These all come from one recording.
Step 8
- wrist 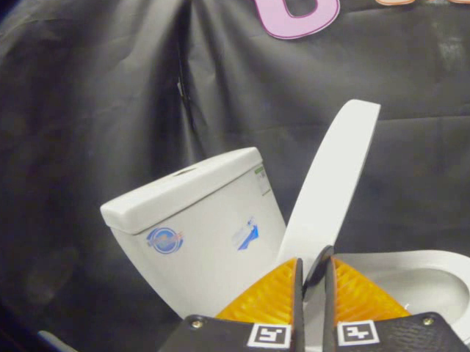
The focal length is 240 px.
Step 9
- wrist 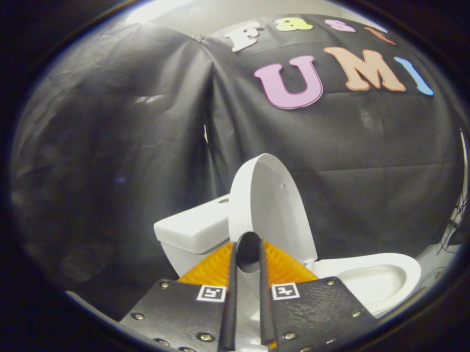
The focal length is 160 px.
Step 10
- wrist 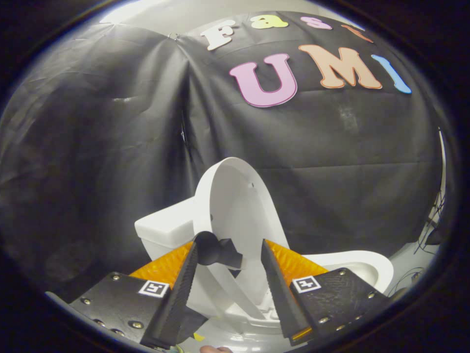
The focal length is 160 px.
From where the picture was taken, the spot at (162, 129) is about 67.8 centimetres away.
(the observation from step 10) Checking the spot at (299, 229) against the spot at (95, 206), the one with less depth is the spot at (95, 206).
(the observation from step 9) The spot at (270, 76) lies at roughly 64.1 centimetres from the camera.
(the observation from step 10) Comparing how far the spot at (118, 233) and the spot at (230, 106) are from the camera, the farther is the spot at (230, 106).
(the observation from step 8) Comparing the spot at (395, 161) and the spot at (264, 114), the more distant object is the spot at (264, 114).
